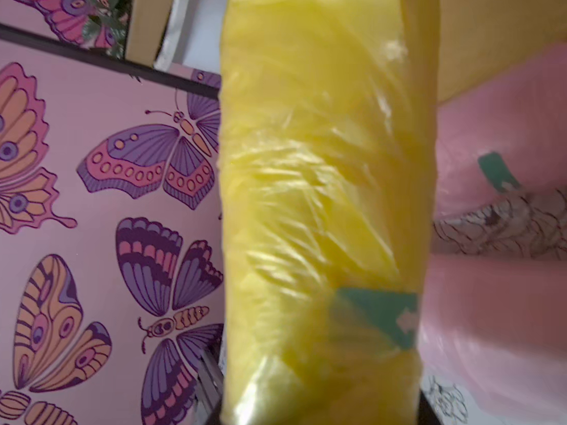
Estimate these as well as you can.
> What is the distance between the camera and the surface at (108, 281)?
Estimated at 524mm.
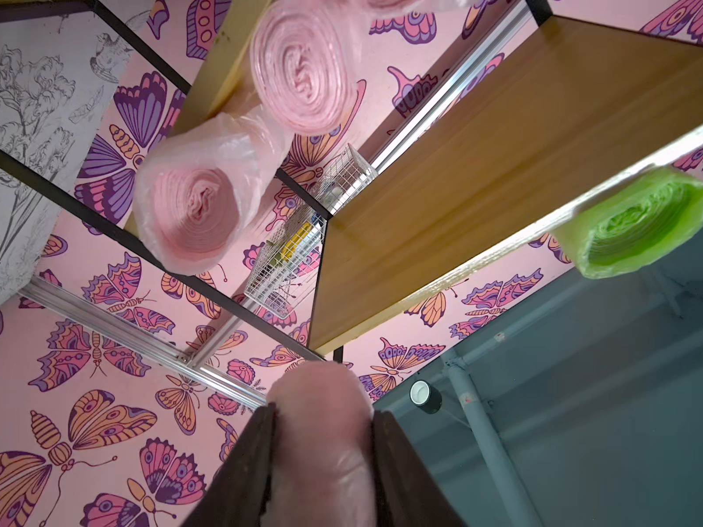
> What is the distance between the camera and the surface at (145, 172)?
Estimated at 109mm.
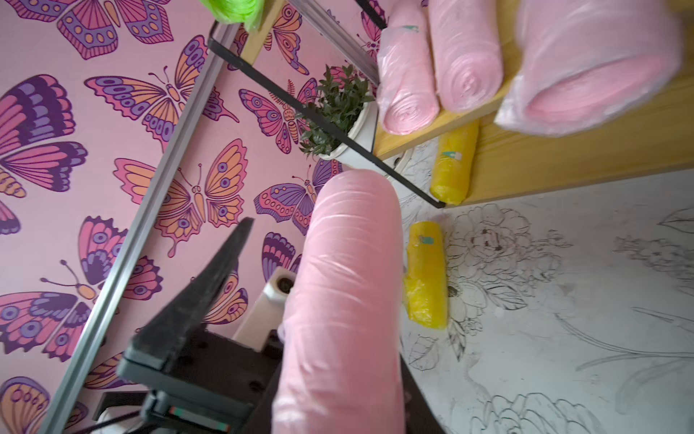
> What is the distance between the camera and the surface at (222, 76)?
Estimated at 540mm.
